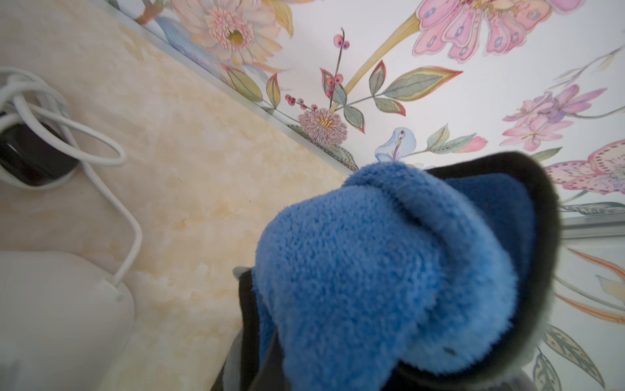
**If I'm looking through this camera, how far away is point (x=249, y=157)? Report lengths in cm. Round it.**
33

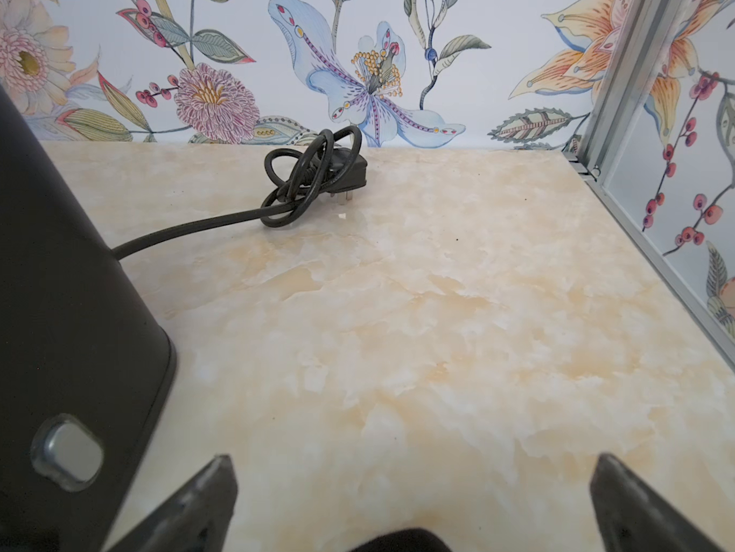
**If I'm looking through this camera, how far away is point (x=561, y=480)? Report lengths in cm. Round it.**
17

